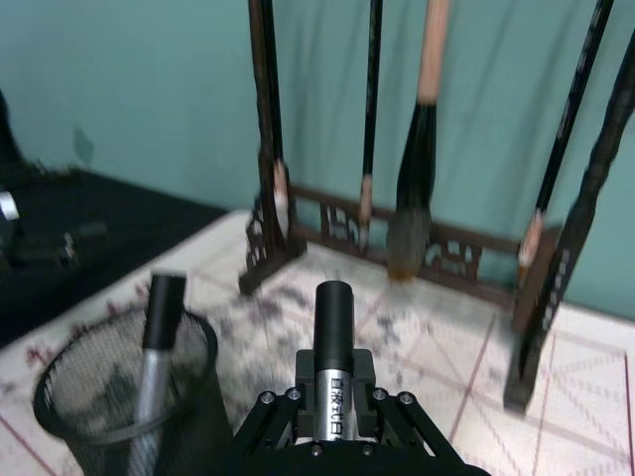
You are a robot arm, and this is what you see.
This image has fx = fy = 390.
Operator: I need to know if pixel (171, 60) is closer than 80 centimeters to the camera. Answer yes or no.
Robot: Yes.
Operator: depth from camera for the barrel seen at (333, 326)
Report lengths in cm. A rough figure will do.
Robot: It's about 17 centimeters away.
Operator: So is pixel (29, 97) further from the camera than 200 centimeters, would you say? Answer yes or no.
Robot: No.
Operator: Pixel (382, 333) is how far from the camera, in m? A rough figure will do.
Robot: 0.34 meters.
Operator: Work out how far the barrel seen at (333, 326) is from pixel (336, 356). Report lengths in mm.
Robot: Roughly 13 millimeters.
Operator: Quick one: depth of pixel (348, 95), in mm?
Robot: Looks like 397 millimeters.
